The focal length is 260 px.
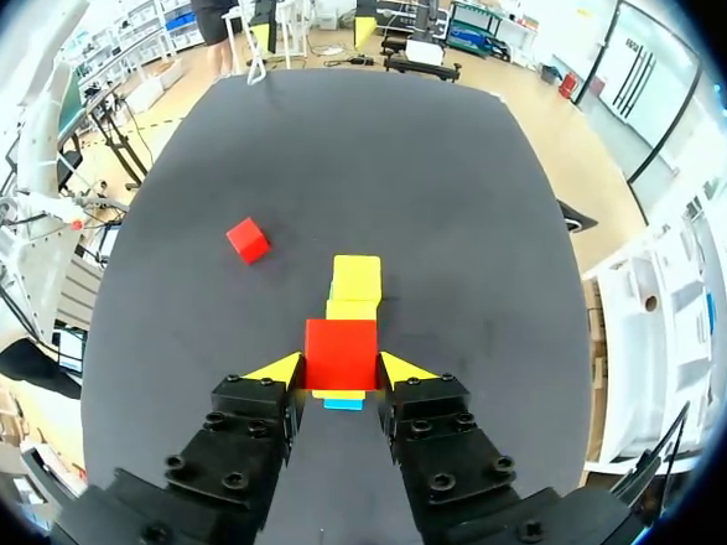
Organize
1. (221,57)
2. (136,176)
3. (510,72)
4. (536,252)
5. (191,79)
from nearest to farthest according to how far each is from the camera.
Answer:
(536,252)
(136,176)
(221,57)
(191,79)
(510,72)

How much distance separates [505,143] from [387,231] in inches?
11.75

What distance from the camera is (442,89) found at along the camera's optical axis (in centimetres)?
42.4

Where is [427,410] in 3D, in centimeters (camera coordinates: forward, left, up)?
(7.4, -2.1, -4.4)

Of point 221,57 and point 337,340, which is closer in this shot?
point 337,340

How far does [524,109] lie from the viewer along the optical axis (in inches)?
71.55

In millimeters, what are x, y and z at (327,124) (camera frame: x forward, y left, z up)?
(348, 52, 223)

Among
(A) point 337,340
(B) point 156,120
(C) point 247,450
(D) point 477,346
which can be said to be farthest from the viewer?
(B) point 156,120

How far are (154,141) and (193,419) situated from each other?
231.1cm

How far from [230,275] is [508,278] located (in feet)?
0.994

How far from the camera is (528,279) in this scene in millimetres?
266

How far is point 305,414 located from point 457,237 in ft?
0.789

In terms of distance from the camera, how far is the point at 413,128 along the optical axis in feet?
1.167

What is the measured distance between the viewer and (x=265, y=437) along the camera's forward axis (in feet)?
0.196

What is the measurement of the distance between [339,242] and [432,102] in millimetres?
343

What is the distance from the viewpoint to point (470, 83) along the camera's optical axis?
1892 millimetres

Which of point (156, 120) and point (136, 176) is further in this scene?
point (156, 120)

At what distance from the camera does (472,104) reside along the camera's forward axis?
410 millimetres

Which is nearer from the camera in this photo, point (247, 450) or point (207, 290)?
point (247, 450)

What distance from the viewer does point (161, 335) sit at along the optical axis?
218 millimetres

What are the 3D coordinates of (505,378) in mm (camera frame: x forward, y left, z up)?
(223, -145, -108)

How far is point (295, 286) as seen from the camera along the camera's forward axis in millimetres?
250

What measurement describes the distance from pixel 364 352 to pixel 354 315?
0.046 metres
